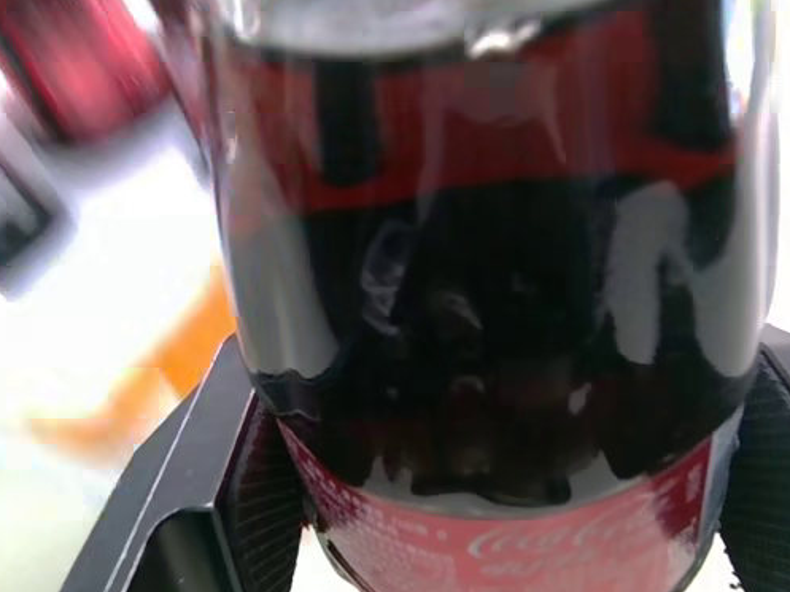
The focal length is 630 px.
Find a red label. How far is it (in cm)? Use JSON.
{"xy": [482, 584], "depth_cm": 6.0}
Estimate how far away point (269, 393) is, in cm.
6.0
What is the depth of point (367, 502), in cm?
5.9
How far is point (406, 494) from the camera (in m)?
0.056
